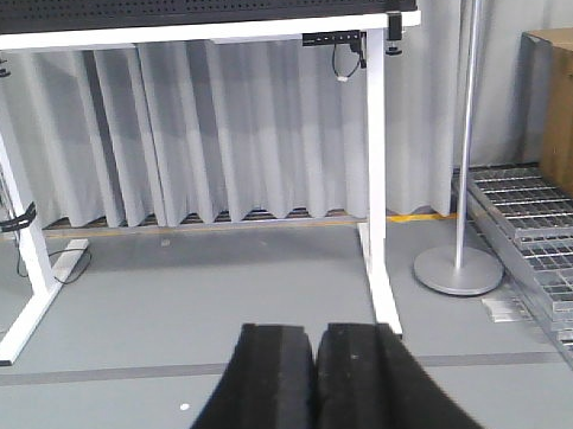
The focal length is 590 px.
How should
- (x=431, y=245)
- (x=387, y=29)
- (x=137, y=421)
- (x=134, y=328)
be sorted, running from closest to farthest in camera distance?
1. (x=387, y=29)
2. (x=137, y=421)
3. (x=134, y=328)
4. (x=431, y=245)

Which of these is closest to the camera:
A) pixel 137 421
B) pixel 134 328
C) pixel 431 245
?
pixel 137 421

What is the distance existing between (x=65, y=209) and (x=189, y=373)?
106.9cm

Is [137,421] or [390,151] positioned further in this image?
[390,151]

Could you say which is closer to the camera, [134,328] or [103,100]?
[134,328]

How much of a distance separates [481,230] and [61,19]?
146.0 cm

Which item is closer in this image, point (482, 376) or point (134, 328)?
point (482, 376)

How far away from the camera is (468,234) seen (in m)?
2.100

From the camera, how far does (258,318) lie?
66.50 inches

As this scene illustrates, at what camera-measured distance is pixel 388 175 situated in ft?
7.349

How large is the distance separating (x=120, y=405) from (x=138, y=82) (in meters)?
1.082

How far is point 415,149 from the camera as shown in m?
2.166

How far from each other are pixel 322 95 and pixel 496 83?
668mm

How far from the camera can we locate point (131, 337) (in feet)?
5.546

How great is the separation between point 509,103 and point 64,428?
1.830m

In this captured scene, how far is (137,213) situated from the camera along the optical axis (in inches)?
88.81

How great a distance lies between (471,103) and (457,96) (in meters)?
0.474

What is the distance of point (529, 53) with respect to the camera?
83.53 inches

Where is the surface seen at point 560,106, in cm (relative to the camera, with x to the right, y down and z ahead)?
(87.8, -34.9, 185.4)

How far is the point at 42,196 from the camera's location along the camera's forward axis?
2.290 metres

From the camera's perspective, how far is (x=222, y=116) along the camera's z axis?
6.830ft

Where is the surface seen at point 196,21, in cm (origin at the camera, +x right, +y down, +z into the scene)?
(-19.8, -42.6, 131.1)

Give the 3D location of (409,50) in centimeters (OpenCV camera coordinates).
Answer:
(42.3, -56.5, 199.9)
